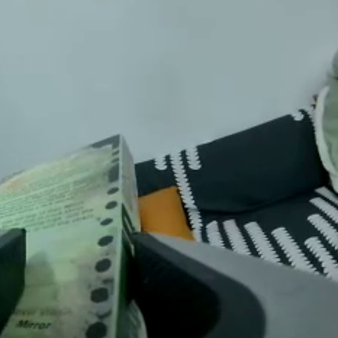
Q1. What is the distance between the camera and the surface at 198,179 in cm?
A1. Close to 91.3 cm.

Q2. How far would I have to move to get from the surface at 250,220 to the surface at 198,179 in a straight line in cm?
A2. My estimate is 24.5 cm.

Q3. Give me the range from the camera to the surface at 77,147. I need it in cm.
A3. Around 95.5 cm.

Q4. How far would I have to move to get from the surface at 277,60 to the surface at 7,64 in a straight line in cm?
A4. About 126.6 cm.

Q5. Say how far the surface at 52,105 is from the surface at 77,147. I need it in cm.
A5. That's roughly 23.7 cm.

